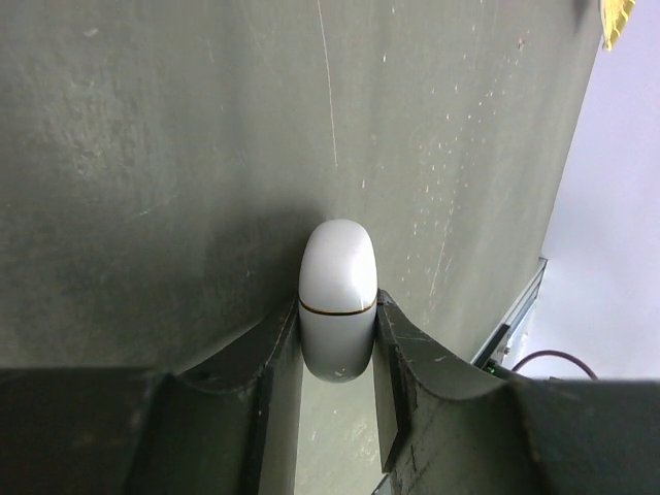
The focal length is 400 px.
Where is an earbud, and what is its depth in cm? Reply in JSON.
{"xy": [337, 289], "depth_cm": 11.1}
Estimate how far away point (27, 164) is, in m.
0.073
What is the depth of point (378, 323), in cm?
11.2
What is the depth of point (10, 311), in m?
0.078
